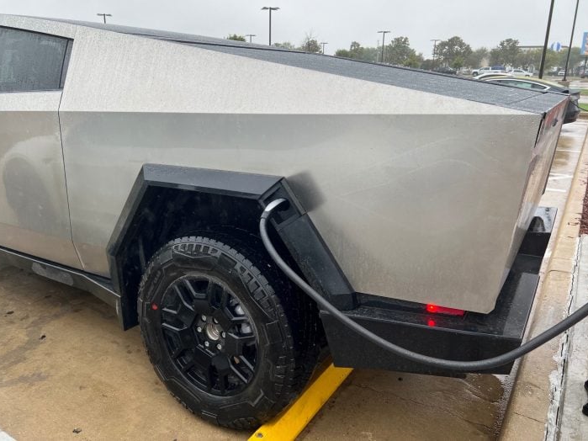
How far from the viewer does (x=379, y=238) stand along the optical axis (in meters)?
1.77

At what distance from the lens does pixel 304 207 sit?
6.13 ft

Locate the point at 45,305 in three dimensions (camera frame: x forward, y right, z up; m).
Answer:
(3.46, -1.72, -0.59)

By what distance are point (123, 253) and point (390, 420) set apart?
1518 mm

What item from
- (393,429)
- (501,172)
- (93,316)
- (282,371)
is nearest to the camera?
(501,172)

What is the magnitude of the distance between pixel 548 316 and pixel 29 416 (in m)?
3.14

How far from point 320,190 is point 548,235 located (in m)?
1.24

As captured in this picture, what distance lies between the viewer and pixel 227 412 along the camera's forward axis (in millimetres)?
2210

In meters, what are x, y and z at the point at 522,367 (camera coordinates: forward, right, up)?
(2.82, 1.27, -0.82)

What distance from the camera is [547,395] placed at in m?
2.58

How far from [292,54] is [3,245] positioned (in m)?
2.12

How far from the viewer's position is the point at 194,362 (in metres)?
2.26

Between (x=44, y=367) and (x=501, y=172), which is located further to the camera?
(x=44, y=367)

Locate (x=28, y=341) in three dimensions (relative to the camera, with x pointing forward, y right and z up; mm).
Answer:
(3022, -1604, -729)

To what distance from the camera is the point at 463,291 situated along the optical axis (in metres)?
1.71

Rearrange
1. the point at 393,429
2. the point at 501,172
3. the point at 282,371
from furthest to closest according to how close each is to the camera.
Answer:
the point at 393,429
the point at 282,371
the point at 501,172

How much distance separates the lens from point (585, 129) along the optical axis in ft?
48.9

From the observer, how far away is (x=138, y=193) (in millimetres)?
2180

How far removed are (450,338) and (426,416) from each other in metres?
0.93

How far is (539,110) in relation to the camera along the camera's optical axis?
64.4 inches

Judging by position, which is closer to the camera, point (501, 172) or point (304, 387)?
point (501, 172)

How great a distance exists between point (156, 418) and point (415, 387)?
1.34 m

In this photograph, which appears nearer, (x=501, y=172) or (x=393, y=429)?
(x=501, y=172)
